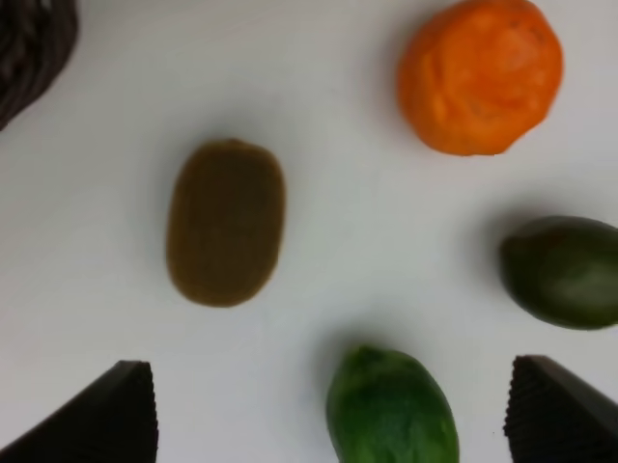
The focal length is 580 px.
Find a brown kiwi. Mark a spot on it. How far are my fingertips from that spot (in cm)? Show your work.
Where the fingertips would meet: at (330, 376), depth ≈ 12.4 cm
Brown kiwi: at (228, 203), depth ≈ 23.0 cm
Ahead = object depth − fingertip depth = 23.0 − 12.4 = 10.6 cm
Right of the fingertips ≈ -3.7 cm
Down from the fingertips ≈ -4.2 cm
Straight-line distance = √(ahead² + right² + down²) = √(10.6² + (-3.7)² + (-4.2)²) = 12.0 cm
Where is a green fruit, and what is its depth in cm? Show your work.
Location: (389, 415)
Opposite edges: (327, 404), (447, 404)
Size in pixels = 447 − 327 = 120 px
Actual size ≈ 5.5 cm
Depth = focal length × actual size / size in pixels = 580 × 5.5 / 120 = 26.6 cm
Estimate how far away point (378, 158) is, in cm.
28.6
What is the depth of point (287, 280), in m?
0.290
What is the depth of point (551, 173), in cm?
30.2
